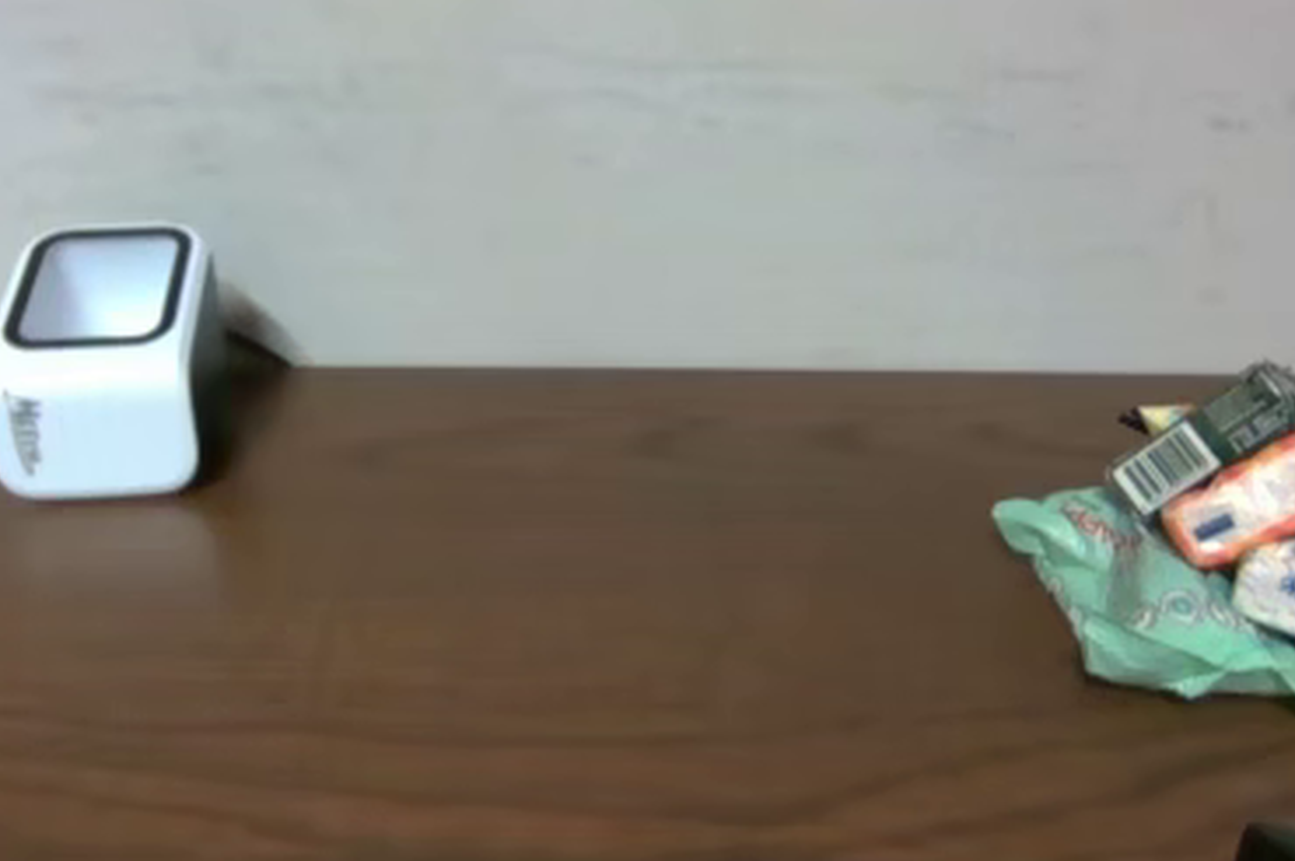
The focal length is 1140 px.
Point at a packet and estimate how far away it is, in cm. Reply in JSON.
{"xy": [1163, 635], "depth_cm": 36.7}
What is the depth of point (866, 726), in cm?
36.8
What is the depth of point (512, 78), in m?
0.536
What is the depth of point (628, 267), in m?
0.584
